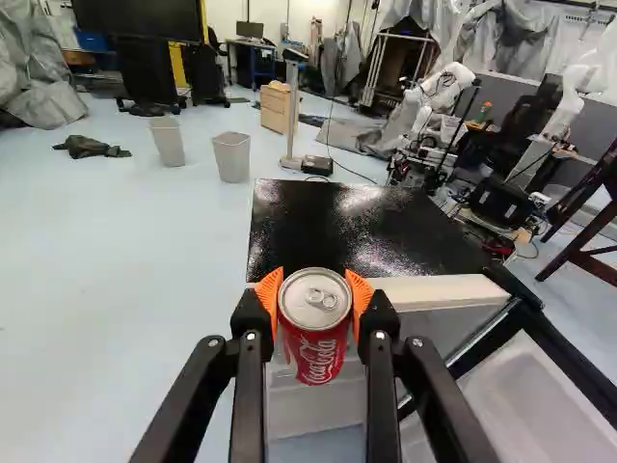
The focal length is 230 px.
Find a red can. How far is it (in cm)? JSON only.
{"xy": [313, 294], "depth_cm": 17.5}
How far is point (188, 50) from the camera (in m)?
3.833
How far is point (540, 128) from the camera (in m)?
1.845
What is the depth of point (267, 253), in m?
0.398
